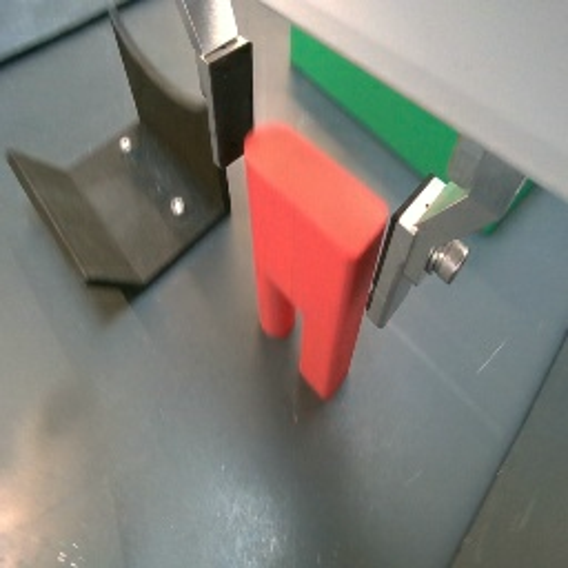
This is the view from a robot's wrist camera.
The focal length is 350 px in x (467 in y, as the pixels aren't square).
Q1. What is the depth value of the spot at pixel 362,489? Tell me briefly.
A1. 18.1 cm or so.

Q2. What's nearer the camera in this picture, the spot at pixel 262,218 or the spot at pixel 433,307? Tell me briefly.
A2. Pretty sure it's the spot at pixel 262,218.

Q3. What distance separates the spot at pixel 471,342 from the camera? Tell me briefly.
A3. Roughly 21.6 cm.

Q4. At what distance from the camera does the spot at pixel 207,203 appear? Tell me briefly.
A4. Estimated at 26.2 cm.

Q5. closer to camera: the spot at pixel 187,149 or the spot at pixel 302,83? Tell me briefly.
A5. The closer one is the spot at pixel 187,149.

